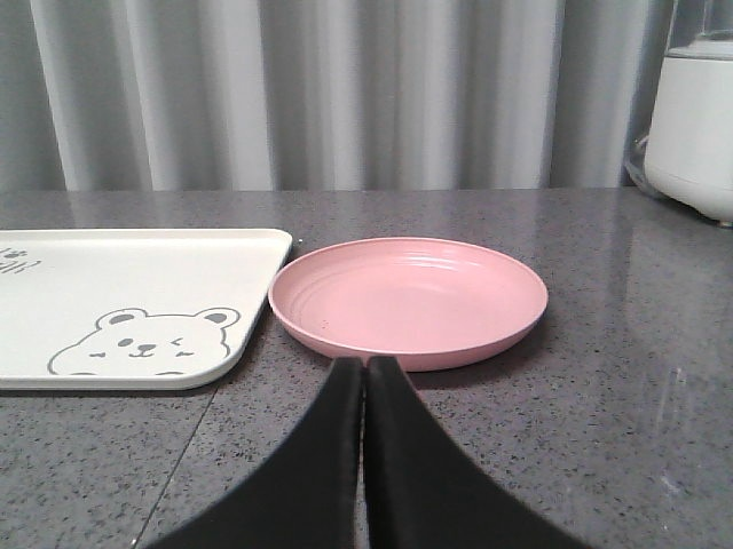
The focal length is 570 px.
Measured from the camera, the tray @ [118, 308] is 43.4 cm away.
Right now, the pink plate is 31.0 cm from the gripper tips.
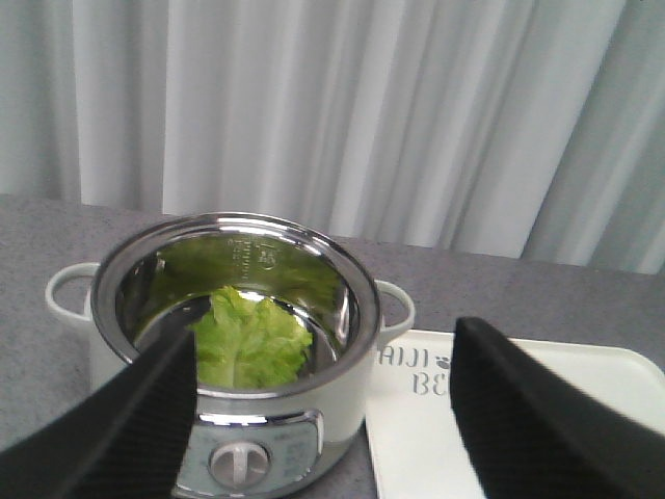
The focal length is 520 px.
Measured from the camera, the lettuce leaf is 45.8 cm away.
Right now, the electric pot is 25.9 cm from the gripper tips.
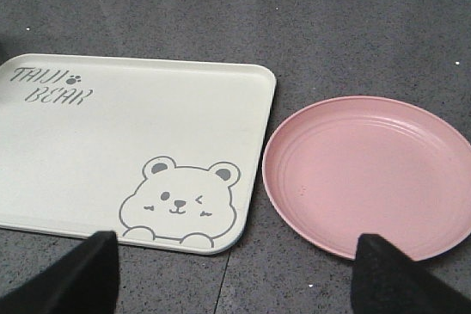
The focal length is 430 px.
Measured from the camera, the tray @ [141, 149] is 46.6 cm away.
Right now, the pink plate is 32.7 cm from the gripper tips.
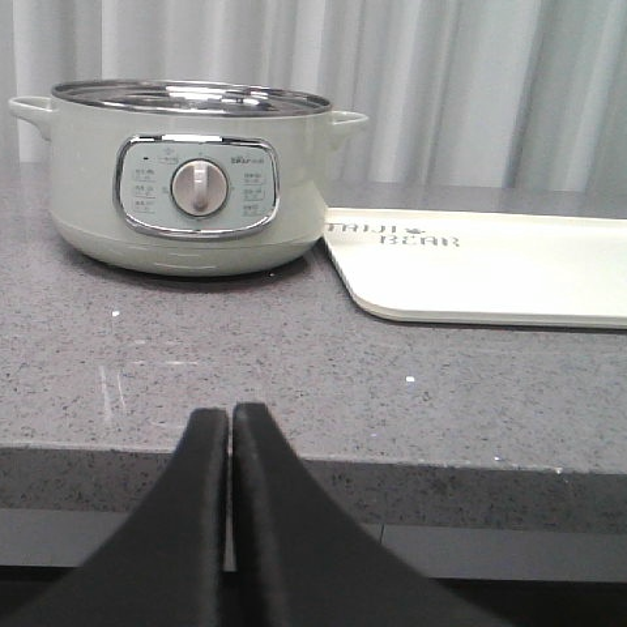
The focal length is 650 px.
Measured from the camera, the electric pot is 44.1 cm away.
